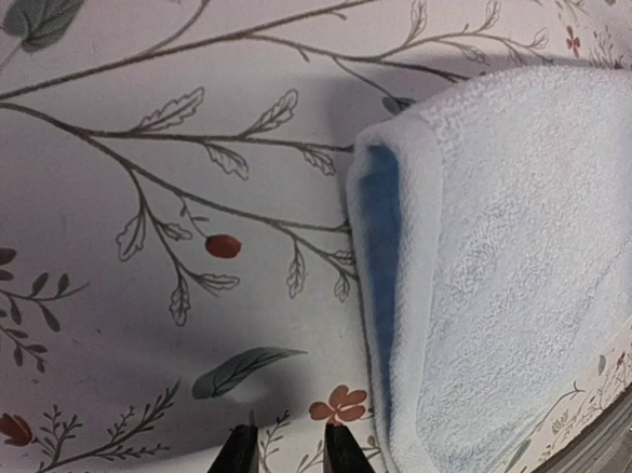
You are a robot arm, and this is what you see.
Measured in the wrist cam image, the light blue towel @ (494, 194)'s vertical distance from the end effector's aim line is 2.3 in up.
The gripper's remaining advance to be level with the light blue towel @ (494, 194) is 1.6 in.
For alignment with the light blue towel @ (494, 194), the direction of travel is right.
